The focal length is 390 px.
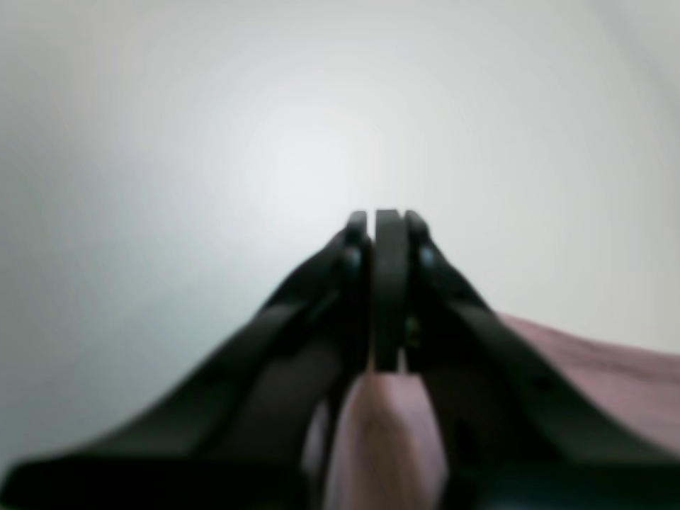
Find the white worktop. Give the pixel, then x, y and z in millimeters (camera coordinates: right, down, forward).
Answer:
(127, 178), at (-68, -25, 132)

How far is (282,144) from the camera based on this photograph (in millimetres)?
143

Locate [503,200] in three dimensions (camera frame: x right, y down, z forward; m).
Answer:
(0.068, -0.023, 0.155)

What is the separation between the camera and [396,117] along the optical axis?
0.153m

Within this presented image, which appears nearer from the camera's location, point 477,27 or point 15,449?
point 15,449

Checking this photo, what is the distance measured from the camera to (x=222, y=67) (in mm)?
145

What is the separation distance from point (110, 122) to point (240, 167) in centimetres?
4.3

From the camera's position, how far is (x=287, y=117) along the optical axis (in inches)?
5.73

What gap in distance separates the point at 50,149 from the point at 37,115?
0.012 metres

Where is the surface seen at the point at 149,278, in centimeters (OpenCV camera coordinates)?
(-5.9, 0.7, 12.6)

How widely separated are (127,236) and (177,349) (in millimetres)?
39

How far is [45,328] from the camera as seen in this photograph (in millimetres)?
119

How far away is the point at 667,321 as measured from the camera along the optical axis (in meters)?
0.160

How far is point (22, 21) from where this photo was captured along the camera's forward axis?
0.136 meters

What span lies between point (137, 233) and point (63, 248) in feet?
0.068

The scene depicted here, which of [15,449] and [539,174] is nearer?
[15,449]

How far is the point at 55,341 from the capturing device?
0.118 metres
